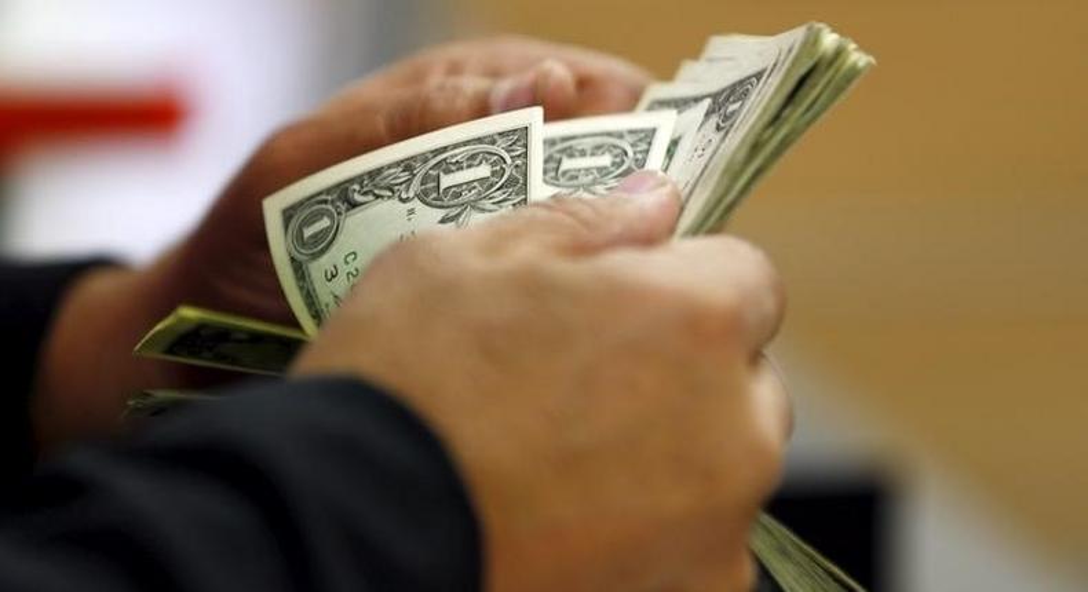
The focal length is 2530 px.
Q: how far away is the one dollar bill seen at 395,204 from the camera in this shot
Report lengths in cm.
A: 59.5
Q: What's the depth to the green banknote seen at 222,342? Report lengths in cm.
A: 57.2
